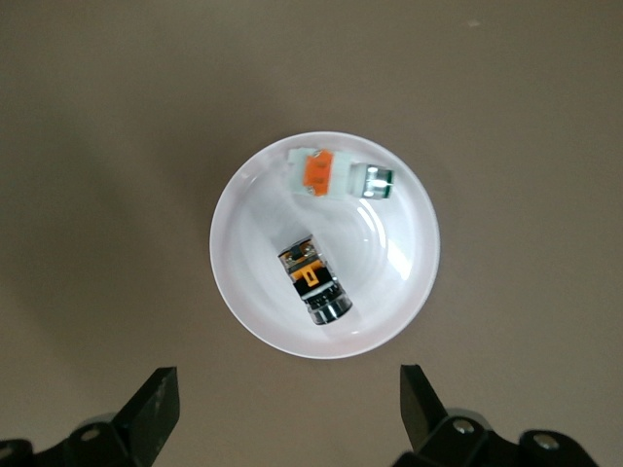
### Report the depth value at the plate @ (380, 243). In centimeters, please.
31.2 cm

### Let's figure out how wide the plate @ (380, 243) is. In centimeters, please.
18.5 cm

